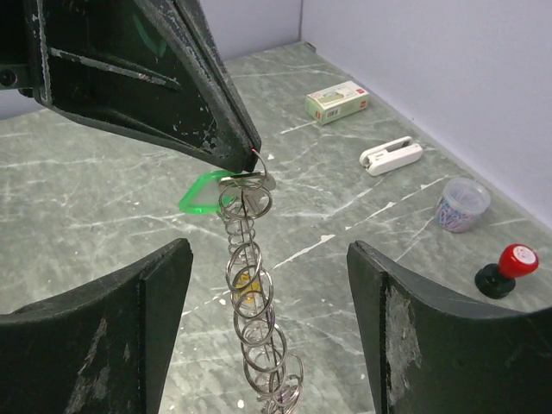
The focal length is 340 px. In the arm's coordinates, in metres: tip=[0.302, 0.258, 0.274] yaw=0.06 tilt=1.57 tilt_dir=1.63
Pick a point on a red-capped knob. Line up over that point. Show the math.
Red-capped knob: pixel (518, 262)
Where the gripper would land: (270, 382)
Error right in the picture ≈ 0.274 m
Error up in the picture ≈ 0.106 m
Picture right, in the arm's axes = (cos(yaw), sin(yaw)) = (cos(0.06), sin(0.06)) = (0.998, 0.060)
Picture up, in the arm's axes = (-sin(yaw), cos(yaw)) = (-0.060, 0.998)
Move = error right × picture right + error up × picture up = 0.274 × (0.998, 0.060) + 0.106 × (-0.060, 0.998) = (0.267, 0.122) m
New position = tip + move = (0.302, 0.258) + (0.267, 0.122) = (0.569, 0.380) m
Length of the move = √(0.267² + 0.122²) = 0.294 m
Lined up before the move (within 0.02 m)? 0.294 ≥ 0.02, so no
